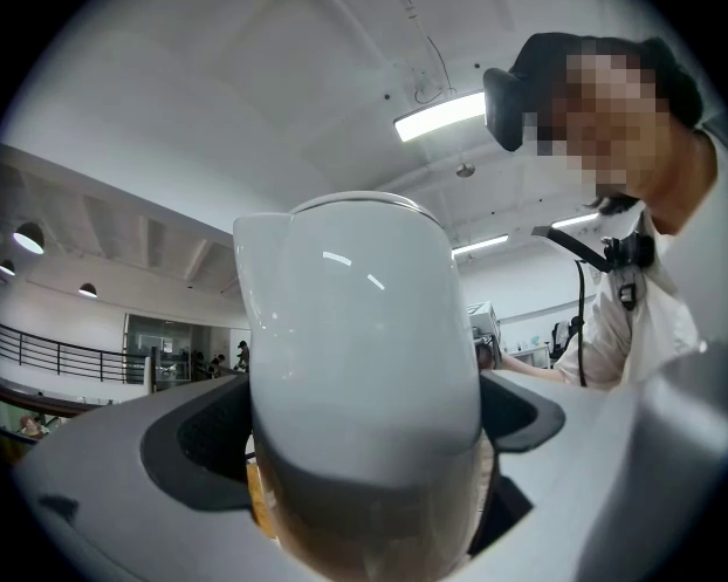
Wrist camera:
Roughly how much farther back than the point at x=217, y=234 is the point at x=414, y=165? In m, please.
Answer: 1.10 metres.
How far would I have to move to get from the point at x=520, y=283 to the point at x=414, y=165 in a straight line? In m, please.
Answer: 3.69 metres.
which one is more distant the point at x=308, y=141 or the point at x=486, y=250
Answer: The point at x=486, y=250.
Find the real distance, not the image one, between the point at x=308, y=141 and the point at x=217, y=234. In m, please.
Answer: 1.60 metres.
